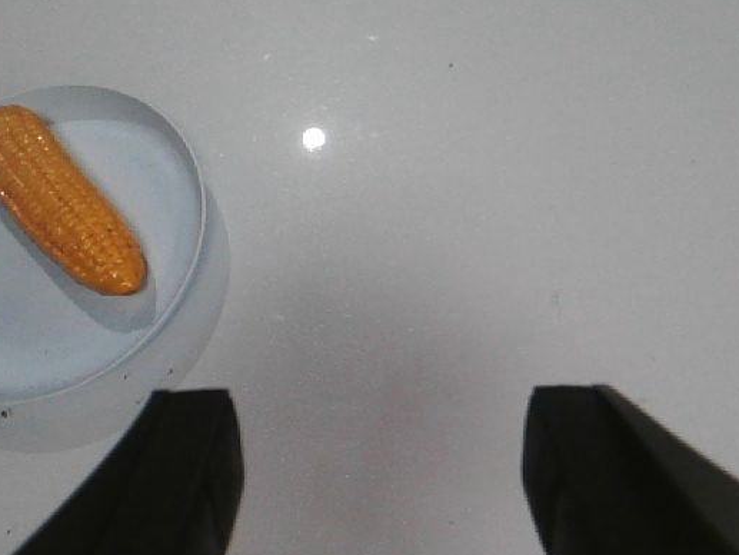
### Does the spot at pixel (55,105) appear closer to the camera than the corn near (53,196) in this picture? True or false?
false

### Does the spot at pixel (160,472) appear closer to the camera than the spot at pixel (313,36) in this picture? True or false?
true

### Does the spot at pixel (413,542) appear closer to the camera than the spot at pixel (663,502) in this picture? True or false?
false

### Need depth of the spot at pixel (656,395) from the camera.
33.9 cm

